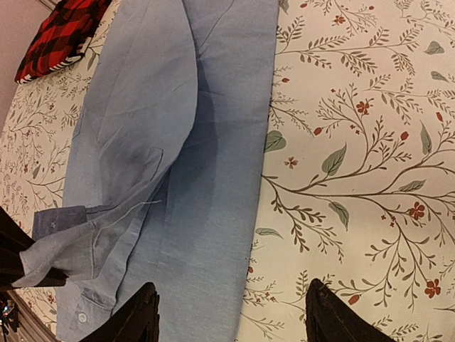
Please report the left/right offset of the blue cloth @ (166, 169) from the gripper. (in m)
left 0.061 metres

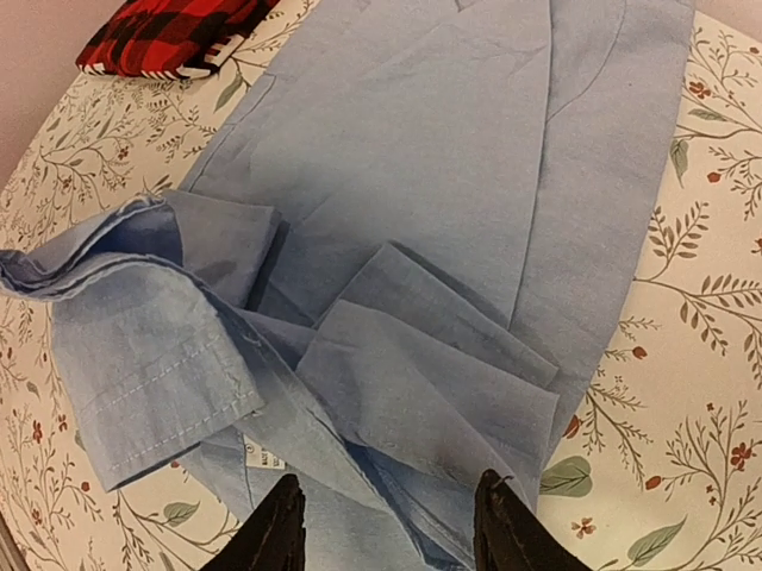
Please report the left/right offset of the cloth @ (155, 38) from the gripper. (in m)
left 0.203 metres

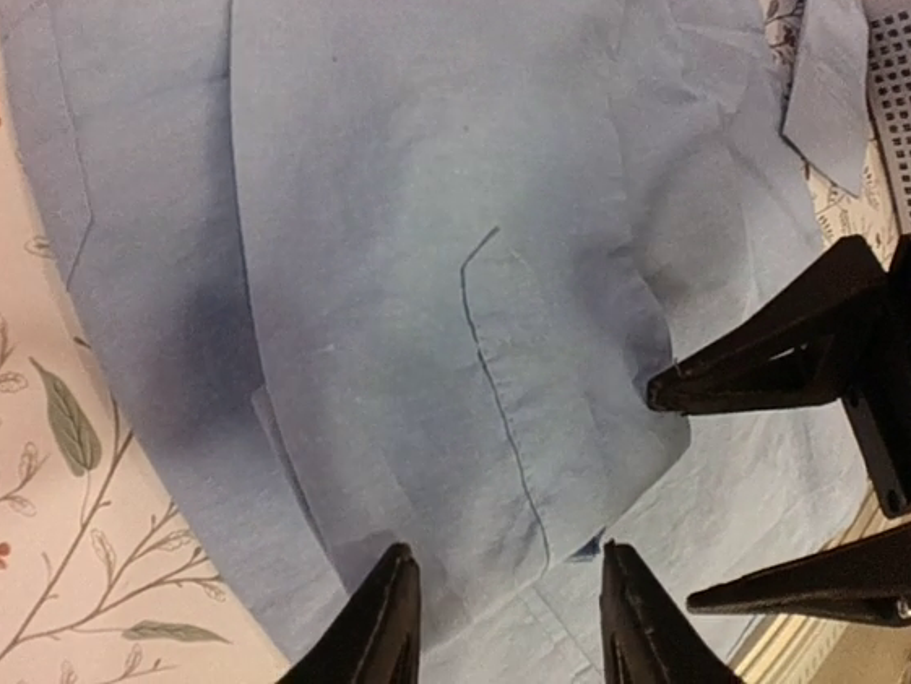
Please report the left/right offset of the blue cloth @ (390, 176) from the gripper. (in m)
left 0.036 metres

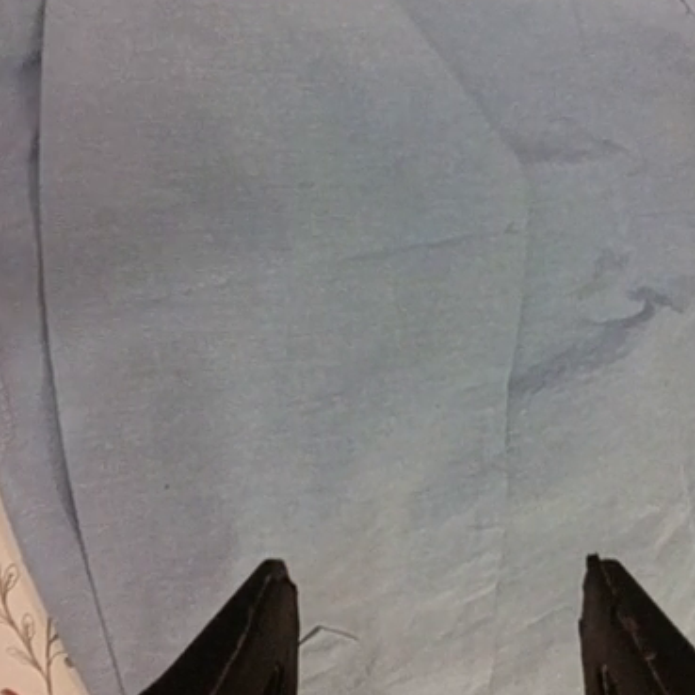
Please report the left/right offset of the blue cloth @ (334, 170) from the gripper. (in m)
left 0.035 metres

